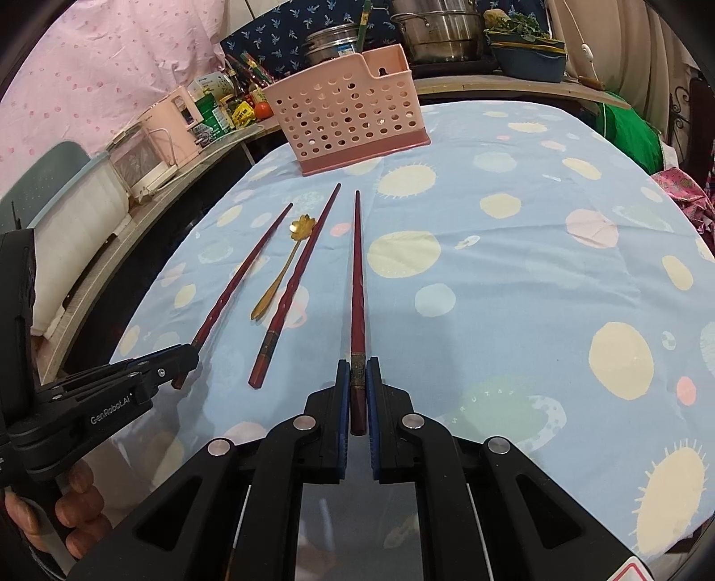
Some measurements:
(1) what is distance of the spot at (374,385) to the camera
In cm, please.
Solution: Somewhere near 9.7 cm.
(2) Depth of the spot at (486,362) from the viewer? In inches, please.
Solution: 4.9 in from the camera.
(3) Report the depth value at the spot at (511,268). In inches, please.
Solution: Its depth is about 6.1 in.
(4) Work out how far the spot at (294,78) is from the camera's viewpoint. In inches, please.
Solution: I'd estimate 9.7 in.
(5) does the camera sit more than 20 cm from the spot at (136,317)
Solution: Yep
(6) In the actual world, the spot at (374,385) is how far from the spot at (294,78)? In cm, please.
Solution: 34.2 cm
